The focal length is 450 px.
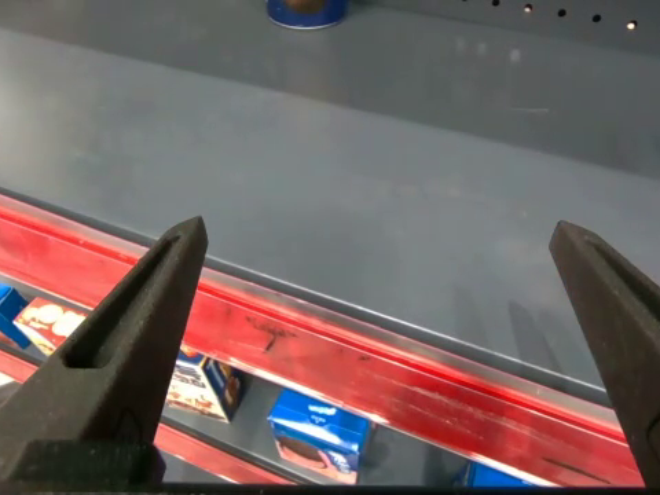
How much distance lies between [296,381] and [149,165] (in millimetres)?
149

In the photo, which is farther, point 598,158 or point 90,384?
point 598,158

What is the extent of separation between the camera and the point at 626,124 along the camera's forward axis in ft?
0.930

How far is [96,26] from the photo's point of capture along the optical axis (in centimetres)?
35.9

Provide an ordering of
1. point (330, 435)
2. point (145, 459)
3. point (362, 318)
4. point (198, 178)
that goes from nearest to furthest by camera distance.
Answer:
1. point (145, 459)
2. point (362, 318)
3. point (198, 178)
4. point (330, 435)

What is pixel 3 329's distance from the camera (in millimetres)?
598

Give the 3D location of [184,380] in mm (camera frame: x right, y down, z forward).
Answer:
(-166, 152, 518)

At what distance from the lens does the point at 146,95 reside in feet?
0.992

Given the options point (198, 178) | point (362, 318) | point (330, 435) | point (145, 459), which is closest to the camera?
point (145, 459)

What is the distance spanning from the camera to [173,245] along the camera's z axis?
107 millimetres

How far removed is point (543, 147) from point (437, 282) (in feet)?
0.419

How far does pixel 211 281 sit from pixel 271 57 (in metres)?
0.197

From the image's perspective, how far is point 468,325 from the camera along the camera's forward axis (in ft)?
0.647

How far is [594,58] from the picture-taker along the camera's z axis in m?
0.329

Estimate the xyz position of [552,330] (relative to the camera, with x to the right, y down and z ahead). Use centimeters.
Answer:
(10.0, 3.7, 19.5)

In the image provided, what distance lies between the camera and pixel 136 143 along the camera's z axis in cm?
27.2

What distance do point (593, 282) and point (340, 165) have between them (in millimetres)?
180

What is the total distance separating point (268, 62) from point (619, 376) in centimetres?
30.6

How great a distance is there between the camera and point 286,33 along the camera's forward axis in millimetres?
350

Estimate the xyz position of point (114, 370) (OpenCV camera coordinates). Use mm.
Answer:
(-35, 20, 74)

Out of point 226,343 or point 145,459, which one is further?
point 226,343

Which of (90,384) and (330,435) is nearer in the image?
(90,384)

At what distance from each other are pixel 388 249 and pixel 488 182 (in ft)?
0.259
